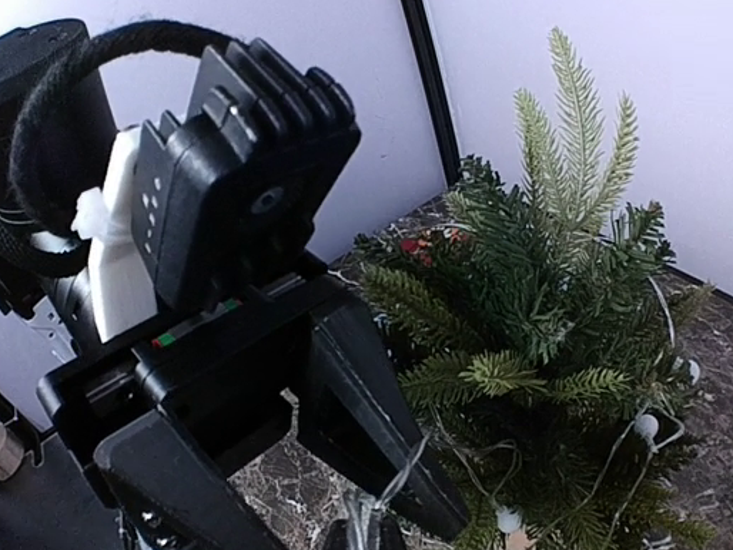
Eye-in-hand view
From the lens, the spot at pixel (200,185) is about 0.068 metres away.
Seen from the camera, the spot at pixel (310,171) lies at a depth of 0.085 metres.
From the viewpoint of this photo, the spot at pixel (479,94) is 0.858 metres away.
The spot at pixel (66,366) sits 0.111 metres from the camera.
The camera sees the spot at pixel (387,418) at a depth of 0.133 metres.
Looking through the camera, the spot at pixel (196,365) is about 0.120 metres away.
The camera is separated from the spot at pixel (101,455) by 0.096 metres.
The real-world distance between the spot at pixel (66,366) and the spot at pixel (387,418) is approximately 0.090 metres.
